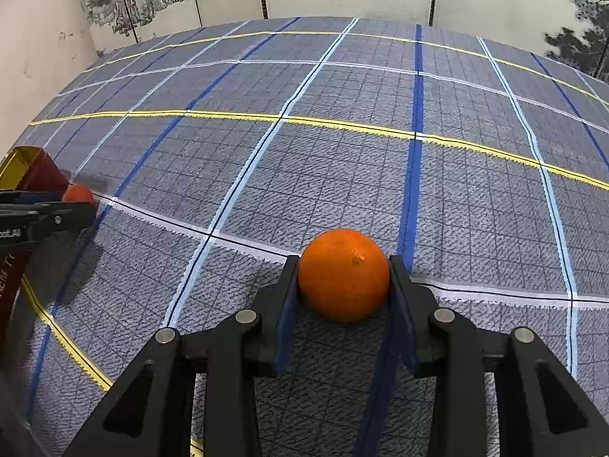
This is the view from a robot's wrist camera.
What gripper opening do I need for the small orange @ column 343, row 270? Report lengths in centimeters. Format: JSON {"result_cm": 3.7}
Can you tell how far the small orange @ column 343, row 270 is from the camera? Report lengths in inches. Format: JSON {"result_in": 3.8}
